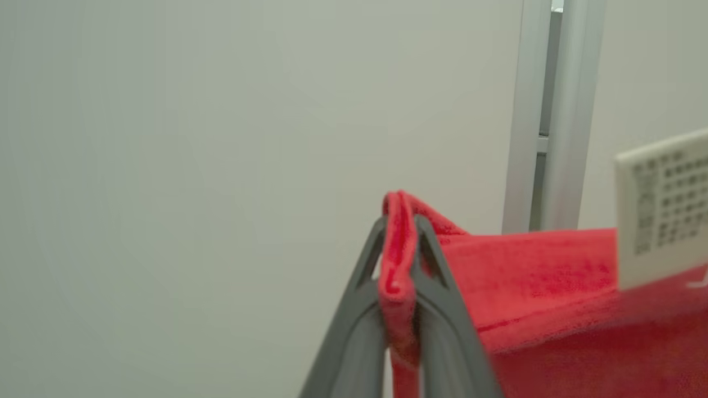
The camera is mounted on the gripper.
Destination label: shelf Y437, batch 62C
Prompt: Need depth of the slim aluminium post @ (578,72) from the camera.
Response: about 39.2 centimeters

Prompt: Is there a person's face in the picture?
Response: No, there isn't.

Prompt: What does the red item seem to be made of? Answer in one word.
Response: Fabric

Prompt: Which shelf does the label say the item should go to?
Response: The label says it should go to shelf Y437.

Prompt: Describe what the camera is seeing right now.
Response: A grey two-fingered gripper is pinching a fold of red fabric, and more of the cloth spreads out to the right. A white object with a grid of dark marks pokes in from the right edge. Behind them are plain pale panels with upright silvery strips between them.

